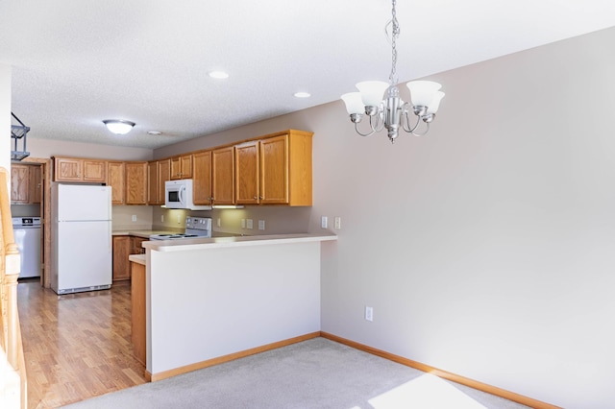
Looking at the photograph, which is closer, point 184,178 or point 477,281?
point 477,281

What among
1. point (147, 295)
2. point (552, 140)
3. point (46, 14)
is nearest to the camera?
point (46, 14)

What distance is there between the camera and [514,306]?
2.77 meters

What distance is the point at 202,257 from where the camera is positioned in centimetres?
336

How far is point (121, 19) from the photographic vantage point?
226 cm

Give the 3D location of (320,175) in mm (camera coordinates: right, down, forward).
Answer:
(132, -299, 4207)

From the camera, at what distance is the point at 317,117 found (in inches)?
166

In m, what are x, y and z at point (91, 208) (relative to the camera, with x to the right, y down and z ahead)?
(-3.28, 0.07, 6.28)

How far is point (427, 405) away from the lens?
2.70 m

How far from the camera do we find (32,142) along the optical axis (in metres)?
6.29

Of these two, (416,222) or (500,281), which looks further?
(416,222)

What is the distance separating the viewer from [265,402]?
8.98 ft

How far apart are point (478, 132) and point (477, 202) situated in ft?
1.63

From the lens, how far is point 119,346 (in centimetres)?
384

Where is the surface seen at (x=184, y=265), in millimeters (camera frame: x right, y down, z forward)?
(-967, 482, 3260)

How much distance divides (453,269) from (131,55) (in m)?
2.75

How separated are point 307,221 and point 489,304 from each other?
2020 mm

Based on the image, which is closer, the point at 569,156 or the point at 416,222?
the point at 569,156

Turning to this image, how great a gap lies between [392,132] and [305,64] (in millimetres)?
1271

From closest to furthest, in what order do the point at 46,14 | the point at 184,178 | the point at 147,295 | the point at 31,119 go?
the point at 46,14 < the point at 147,295 < the point at 31,119 < the point at 184,178

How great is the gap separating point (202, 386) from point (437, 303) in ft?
6.09

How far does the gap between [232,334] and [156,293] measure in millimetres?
790

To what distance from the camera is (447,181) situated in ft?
10.3
